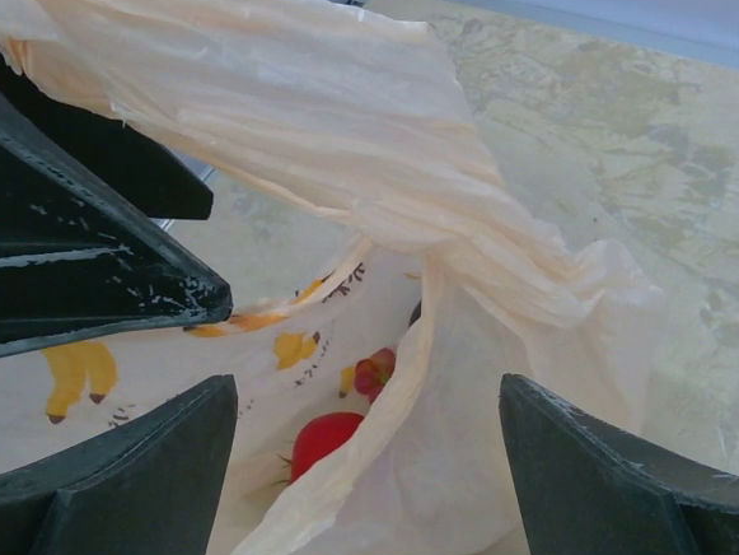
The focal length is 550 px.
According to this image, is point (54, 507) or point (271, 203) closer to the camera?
point (54, 507)

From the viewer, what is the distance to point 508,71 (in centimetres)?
53.6

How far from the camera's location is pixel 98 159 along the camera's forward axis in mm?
214

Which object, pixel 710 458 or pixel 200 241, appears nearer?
pixel 710 458

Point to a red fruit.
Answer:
(326, 439)

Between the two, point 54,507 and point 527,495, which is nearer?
point 54,507

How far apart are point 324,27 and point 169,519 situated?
0.442ft

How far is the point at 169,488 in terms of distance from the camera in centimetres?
10.0

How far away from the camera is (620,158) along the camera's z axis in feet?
1.483

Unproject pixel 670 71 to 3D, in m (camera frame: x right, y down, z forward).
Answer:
(0.258, -0.176, 0.472)

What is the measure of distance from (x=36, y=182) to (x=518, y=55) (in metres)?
0.506

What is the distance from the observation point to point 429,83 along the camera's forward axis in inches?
6.73

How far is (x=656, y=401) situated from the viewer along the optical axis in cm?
36.2

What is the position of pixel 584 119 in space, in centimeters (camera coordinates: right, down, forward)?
(18.7, -13.8, 48.1)

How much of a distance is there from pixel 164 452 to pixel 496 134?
46.7cm

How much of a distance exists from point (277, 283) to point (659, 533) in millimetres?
470

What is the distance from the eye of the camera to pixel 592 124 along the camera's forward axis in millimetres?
477

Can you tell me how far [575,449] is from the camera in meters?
0.093
